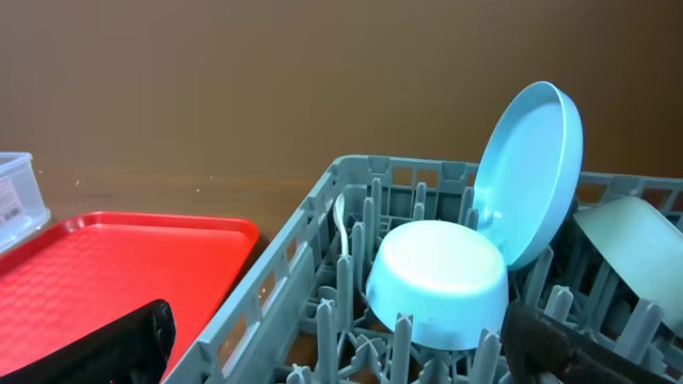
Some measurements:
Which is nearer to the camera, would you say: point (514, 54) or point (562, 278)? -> Closer: point (562, 278)
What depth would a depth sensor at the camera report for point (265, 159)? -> The depth is 25.2 inches.
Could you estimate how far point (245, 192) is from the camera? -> Depth: 23.3 inches.
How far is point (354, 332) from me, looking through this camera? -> 11.8 inches.
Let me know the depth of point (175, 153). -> Estimated at 25.8 inches.
